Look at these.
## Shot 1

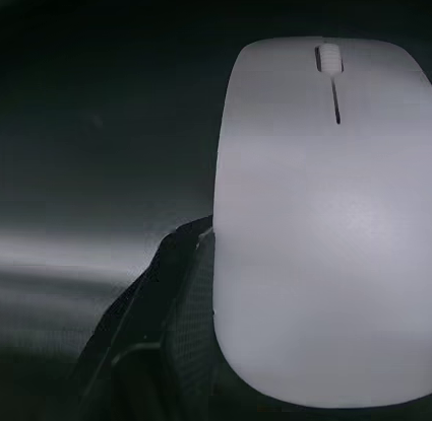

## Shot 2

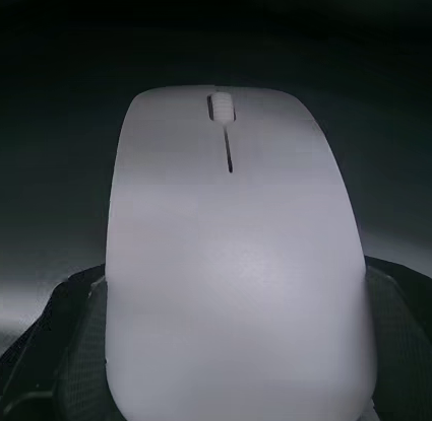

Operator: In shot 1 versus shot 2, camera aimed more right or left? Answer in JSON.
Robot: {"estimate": "left"}
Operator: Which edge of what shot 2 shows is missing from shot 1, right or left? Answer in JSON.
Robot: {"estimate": "right"}
